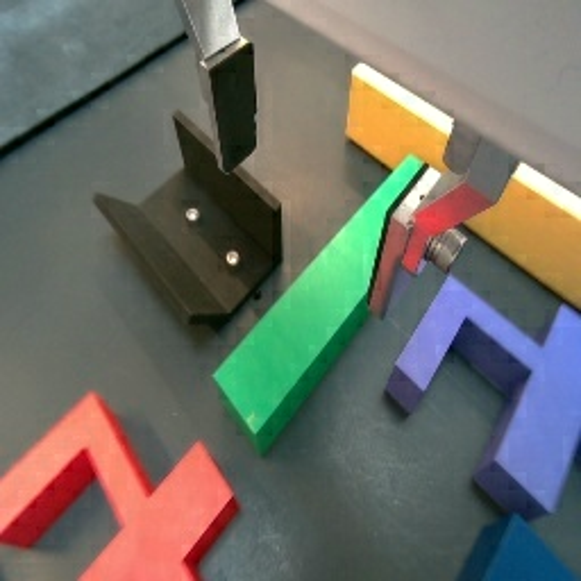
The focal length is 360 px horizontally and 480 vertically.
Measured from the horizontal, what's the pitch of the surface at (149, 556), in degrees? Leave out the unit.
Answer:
1
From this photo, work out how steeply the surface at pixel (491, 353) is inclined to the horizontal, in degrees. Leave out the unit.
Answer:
89
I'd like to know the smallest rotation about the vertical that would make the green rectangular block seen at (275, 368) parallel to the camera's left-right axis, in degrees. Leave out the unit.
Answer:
46
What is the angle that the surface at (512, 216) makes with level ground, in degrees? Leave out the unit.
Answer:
90
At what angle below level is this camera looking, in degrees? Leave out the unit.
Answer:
56
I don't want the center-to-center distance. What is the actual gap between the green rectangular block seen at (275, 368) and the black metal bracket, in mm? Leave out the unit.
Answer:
32
